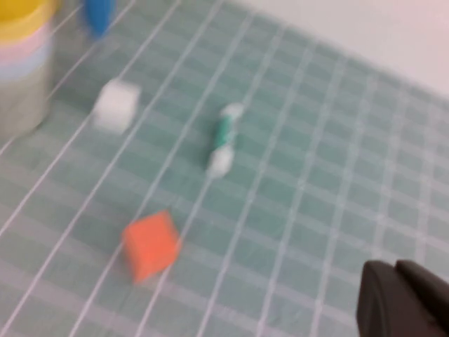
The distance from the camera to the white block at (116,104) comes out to 44.1cm.
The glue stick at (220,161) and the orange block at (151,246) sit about 13.0cm from each other.
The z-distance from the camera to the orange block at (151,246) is 35.9cm.
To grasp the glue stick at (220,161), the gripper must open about 2.1cm.
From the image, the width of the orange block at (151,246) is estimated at 4.6cm.
